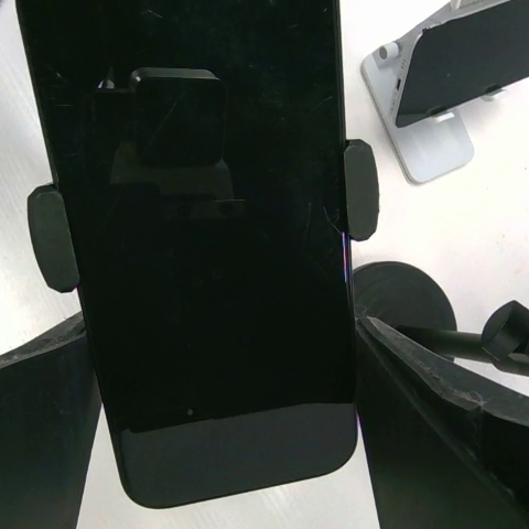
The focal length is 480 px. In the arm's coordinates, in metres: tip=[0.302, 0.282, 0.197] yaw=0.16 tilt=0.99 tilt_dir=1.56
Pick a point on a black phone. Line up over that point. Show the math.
Black phone: at (193, 220)
Where the gripper would land: (229, 320)
Offset right in the image ≈ -0.017 m
Offset up in the image ≈ 0.024 m
Image right, in the arm's axes = (cos(yaw), sin(yaw)) = (cos(0.16), sin(0.16)) = (0.987, 0.159)
Image up, in the arm's axes = (-sin(yaw), cos(yaw)) = (-0.159, 0.987)
Move = offset right * image right + offset up * image up = -0.017 * (0.987, 0.159) + 0.024 * (-0.159, 0.987) = (-0.021, 0.021) m
Target = tip + move = (0.302, 0.282) + (-0.021, 0.021) = (0.281, 0.303) m
Distance to move = sqrt((-0.021)^2 + 0.021^2) = 0.030 m
Already lined up (within 0.02 m)? 0.030 >= 0.02, so no
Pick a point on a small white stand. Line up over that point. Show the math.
Small white stand: at (435, 144)
Where the gripper would land: (229, 320)
Offset right in the image ≈ 0.212 m
Offset up in the image ≈ 0.134 m
Image right, in the arm's axes = (cos(yaw), sin(yaw)) = (cos(0.16), sin(0.16)) = (0.987, 0.159)
Image up, in the arm's axes = (-sin(yaw), cos(yaw)) = (-0.159, 0.987)
Move = offset right * image right + offset up * image up = 0.212 * (0.987, 0.159) + 0.134 * (-0.159, 0.987) = (0.188, 0.166) m
Target = tip + move = (0.302, 0.282) + (0.188, 0.166) = (0.490, 0.448) m
Distance to move = sqrt(0.188^2 + 0.166^2) = 0.251 m
Already lined up (within 0.02 m)? 0.251 >= 0.02, so no
